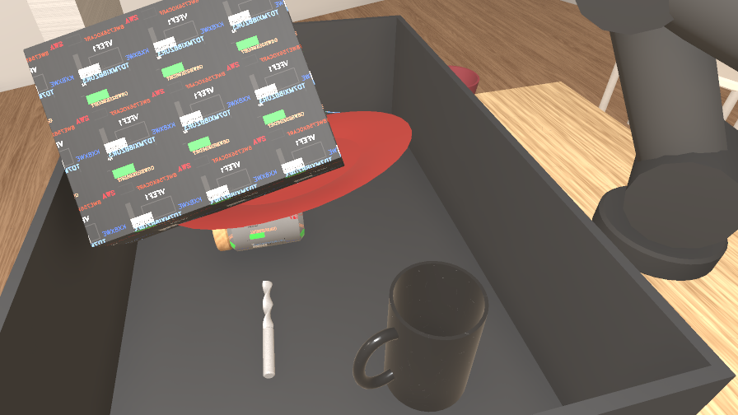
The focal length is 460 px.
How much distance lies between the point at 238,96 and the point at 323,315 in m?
0.236

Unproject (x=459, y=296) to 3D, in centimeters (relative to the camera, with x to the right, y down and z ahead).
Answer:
(7.8, 7.8, 40.3)

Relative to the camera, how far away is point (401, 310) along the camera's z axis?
0.416m

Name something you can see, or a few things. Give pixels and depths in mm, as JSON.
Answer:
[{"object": "mug", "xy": [419, 355], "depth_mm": 352}, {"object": "box", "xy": [181, 113], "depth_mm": 363}]

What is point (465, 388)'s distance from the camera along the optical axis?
1.382 feet

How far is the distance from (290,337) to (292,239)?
115 millimetres

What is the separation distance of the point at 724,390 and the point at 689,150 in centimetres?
22.9

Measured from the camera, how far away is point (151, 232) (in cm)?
40.0

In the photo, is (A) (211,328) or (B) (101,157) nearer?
(B) (101,157)

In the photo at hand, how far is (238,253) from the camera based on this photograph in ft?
1.785

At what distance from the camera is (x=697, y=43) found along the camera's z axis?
0.393 m

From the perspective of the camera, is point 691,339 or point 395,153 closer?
point 691,339

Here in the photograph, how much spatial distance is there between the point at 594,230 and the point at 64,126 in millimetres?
411

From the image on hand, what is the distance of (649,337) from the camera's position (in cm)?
29.8

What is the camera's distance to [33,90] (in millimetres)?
2305

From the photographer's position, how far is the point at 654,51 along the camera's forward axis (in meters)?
0.429

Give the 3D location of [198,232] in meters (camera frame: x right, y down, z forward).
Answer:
(-0.210, 0.031, 0.569)

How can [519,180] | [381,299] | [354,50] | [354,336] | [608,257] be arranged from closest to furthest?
[608,257]
[519,180]
[354,336]
[381,299]
[354,50]
